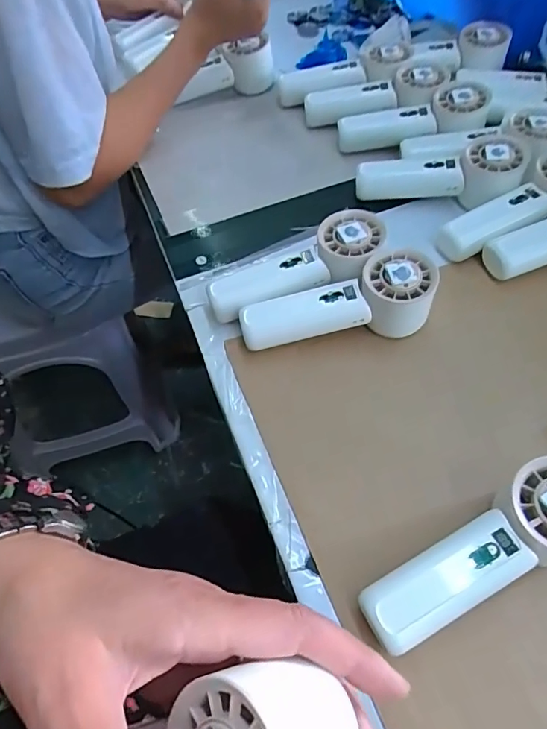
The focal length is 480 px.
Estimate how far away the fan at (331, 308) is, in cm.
39.7
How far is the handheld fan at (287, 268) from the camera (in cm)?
41.5
